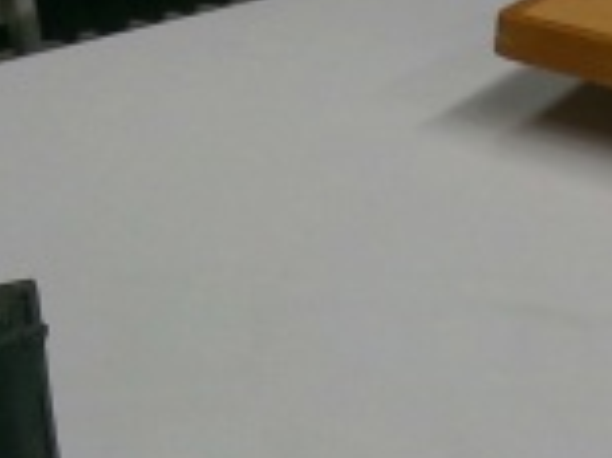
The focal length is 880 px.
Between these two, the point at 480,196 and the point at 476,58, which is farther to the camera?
the point at 476,58

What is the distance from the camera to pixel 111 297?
299mm

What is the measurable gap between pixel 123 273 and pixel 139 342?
4.1cm

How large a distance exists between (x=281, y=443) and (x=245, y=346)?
1.81 inches

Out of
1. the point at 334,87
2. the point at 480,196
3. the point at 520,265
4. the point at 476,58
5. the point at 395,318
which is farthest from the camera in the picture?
the point at 476,58

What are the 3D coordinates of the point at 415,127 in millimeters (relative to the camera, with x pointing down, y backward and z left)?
(-48, -422, -53)

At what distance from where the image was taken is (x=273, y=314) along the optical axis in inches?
11.32

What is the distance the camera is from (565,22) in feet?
1.24

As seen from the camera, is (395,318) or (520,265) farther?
(520,265)

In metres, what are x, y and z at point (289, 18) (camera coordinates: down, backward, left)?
(-0.134, -0.577, 0.008)

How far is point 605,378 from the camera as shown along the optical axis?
253 mm

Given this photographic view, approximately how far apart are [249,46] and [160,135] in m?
0.13

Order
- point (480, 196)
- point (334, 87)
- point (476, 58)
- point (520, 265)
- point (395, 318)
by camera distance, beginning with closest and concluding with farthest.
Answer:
1. point (395, 318)
2. point (520, 265)
3. point (480, 196)
4. point (334, 87)
5. point (476, 58)

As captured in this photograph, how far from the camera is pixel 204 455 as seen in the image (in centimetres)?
23.1

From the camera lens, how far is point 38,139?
0.41 m

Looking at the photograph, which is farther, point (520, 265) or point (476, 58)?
point (476, 58)

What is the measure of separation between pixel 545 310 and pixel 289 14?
0.36m

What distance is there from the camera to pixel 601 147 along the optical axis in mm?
399

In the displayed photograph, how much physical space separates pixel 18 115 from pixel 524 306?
269mm

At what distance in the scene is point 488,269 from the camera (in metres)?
0.31

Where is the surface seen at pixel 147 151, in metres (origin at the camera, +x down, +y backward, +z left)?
(-0.033, -0.400, 0.068)

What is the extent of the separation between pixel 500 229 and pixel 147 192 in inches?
5.60

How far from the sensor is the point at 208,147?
40.3 cm
